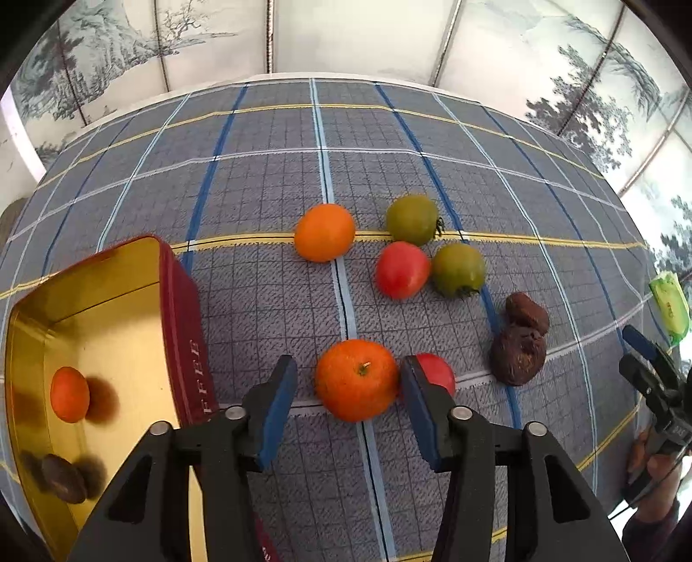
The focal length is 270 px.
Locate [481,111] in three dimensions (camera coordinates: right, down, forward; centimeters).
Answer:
(24.9, -33.5, 36.2)

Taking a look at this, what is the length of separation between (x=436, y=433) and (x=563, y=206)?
0.37m

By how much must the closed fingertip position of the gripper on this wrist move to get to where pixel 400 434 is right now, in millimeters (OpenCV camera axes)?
(30, 44, 1)

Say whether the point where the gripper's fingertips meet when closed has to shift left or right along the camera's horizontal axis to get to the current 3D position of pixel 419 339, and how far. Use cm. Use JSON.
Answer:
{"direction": "right", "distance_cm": 4.5}

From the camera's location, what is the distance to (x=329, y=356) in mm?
124

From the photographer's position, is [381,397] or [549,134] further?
[549,134]

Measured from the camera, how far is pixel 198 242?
17.0 centimetres

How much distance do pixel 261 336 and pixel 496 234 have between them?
0.21 m

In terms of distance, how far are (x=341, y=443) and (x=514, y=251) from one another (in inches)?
8.26

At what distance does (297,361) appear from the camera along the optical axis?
14.4 cm

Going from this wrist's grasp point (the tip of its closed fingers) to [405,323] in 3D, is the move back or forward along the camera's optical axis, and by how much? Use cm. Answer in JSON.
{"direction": "forward", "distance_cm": 3.1}

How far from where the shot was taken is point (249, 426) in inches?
2.68

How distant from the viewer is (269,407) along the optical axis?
0.254 feet

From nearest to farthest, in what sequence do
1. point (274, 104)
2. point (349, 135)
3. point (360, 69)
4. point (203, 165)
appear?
point (203, 165) < point (349, 135) < point (274, 104) < point (360, 69)

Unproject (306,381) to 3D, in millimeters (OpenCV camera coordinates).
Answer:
(-22, 49, 139)

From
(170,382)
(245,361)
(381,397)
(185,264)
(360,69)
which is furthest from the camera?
(360,69)

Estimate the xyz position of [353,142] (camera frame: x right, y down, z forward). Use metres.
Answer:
(0.006, -0.156, 0.244)

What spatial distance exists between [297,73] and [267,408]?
0.50 metres

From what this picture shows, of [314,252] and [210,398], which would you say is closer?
[210,398]

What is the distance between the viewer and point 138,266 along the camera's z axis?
0.410ft

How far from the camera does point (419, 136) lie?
26.7 centimetres

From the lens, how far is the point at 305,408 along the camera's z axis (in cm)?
13.3

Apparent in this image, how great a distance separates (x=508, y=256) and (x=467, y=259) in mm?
85

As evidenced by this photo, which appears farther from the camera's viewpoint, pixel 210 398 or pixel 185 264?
pixel 185 264

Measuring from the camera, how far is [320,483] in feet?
0.38

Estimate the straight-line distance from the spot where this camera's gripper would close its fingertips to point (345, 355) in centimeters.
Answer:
1.1

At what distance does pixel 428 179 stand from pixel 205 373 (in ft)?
0.79
